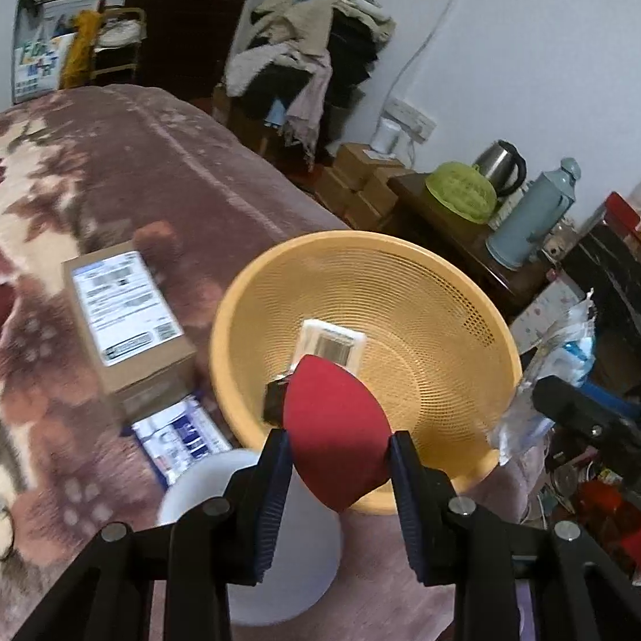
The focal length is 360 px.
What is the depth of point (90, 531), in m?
0.215
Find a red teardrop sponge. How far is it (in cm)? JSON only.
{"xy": [337, 431], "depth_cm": 11.6}
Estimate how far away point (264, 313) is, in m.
0.336
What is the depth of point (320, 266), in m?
0.368
